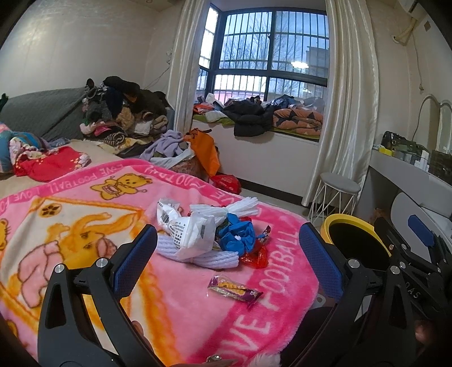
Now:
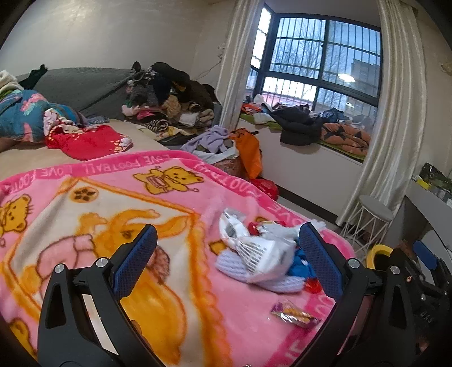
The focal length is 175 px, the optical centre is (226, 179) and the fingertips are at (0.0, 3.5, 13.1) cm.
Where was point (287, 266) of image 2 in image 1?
[210, 239]
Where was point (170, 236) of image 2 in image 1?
[119, 231]
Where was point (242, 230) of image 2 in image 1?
[173, 215]
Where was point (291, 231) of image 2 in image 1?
[222, 209]
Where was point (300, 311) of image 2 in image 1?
[237, 284]
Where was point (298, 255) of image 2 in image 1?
[229, 231]
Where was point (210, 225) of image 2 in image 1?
[153, 217]
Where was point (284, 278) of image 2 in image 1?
[216, 254]
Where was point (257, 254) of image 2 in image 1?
[179, 231]
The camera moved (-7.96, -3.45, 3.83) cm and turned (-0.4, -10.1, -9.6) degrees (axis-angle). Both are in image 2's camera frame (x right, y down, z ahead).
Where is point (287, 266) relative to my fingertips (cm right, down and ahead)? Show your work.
Match in image 1: (210, 239)
Lens distortion: too large to triangulate
Depth by eye ≈ 21.6 cm
Right of the camera ≈ 8.8 cm
Down from the camera ≈ 12.4 cm
Offset = (right, down, depth) - fingertips = (8.8, 12.4, 21.6) - (0.0, 3.5, 13.1) = (8.8, 8.9, 8.5) cm
Between the fingers? no
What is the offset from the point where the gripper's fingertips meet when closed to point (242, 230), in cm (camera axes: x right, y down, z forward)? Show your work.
Match in image 1: (173, 215)
Lens distortion: too large to triangulate
Depth by eye ≈ 29.1 cm
Right of the camera ≈ 2.8 cm
Down from the camera ≈ 8.7 cm
Offset = (right, down, depth) - fingertips = (2.8, 8.7, 29.1) - (0.0, 3.5, 13.1) = (2.8, 5.2, 16.0) cm
Between the fingers? no
